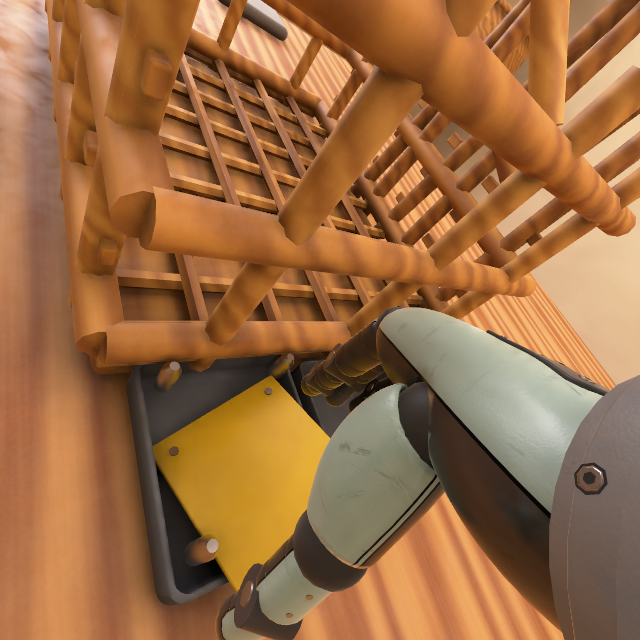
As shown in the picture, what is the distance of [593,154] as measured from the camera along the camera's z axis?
2.15m

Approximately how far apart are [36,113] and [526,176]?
0.43m

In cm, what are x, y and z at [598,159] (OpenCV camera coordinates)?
(165.4, -95.3, 213.0)

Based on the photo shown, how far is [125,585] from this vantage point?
7.57 inches

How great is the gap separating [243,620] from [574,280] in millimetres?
2666

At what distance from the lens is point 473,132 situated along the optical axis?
0.525ft

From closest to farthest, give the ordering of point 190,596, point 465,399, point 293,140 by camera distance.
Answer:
point 465,399, point 190,596, point 293,140

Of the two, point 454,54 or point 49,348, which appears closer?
point 454,54

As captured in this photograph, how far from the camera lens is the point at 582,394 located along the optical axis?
6.6cm

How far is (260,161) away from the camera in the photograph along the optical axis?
445 millimetres

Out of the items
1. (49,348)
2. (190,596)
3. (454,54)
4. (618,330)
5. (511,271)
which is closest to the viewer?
(454,54)

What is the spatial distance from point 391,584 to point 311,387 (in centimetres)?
19.4

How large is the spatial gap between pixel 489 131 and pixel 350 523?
16.3cm

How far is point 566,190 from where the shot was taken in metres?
0.23

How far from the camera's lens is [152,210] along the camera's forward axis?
0.450ft

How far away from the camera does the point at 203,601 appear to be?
0.681 ft

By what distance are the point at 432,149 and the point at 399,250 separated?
0.33 meters

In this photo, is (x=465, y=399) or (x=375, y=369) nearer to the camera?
(x=465, y=399)

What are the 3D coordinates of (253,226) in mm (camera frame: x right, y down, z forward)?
(-30, -42, 162)

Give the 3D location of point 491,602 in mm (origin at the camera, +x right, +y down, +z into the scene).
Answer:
(155, 255, 324)

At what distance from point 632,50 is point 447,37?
2.93 meters

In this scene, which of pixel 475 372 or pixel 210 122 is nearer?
pixel 475 372

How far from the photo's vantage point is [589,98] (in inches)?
85.24
